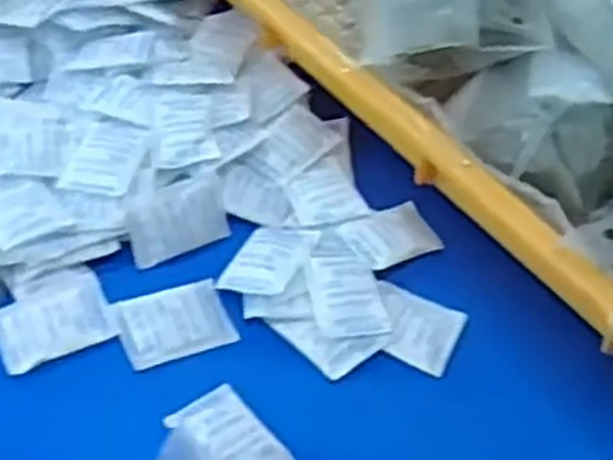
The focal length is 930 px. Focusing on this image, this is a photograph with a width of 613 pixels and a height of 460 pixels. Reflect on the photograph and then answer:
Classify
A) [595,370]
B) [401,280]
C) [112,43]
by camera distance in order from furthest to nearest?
[112,43]
[401,280]
[595,370]

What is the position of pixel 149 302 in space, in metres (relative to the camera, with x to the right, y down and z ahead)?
(-0.068, 0.031, 0.410)

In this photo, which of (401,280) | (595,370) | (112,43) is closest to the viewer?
(595,370)

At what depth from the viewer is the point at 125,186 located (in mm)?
436

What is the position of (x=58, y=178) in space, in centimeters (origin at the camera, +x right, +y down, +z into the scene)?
(-11.4, -2.4, 44.0)

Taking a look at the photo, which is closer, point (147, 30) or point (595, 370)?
point (595, 370)

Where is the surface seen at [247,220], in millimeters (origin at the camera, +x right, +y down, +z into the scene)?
(-28, -4, 449)

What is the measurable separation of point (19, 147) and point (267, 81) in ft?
0.429

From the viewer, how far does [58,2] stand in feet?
1.695

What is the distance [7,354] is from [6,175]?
92mm

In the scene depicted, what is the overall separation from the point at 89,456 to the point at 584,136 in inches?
9.93

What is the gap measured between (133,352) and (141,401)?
0.069ft

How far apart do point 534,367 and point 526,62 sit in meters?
0.147

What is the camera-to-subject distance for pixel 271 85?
0.495 metres

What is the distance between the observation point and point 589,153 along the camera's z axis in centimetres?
41.0

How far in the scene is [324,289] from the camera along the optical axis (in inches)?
16.25

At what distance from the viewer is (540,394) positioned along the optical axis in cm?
39.5

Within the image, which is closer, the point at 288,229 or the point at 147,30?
the point at 288,229

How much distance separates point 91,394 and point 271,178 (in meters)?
0.137

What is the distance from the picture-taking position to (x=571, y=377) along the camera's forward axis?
0.395m

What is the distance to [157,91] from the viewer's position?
481 millimetres

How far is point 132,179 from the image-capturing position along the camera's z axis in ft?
1.440

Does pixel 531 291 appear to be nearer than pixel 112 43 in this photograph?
Yes
